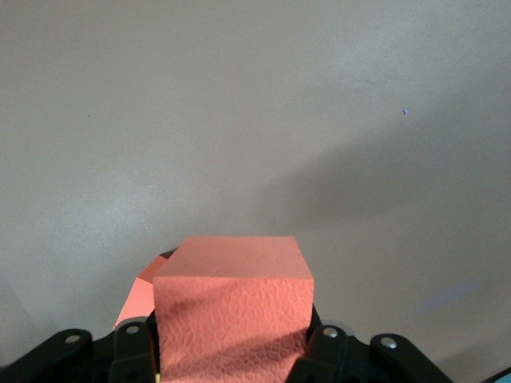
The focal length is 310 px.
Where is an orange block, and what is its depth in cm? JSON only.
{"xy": [233, 295], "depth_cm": 11.4}
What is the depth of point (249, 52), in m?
0.29
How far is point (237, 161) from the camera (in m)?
0.31
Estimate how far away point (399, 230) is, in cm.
31.8
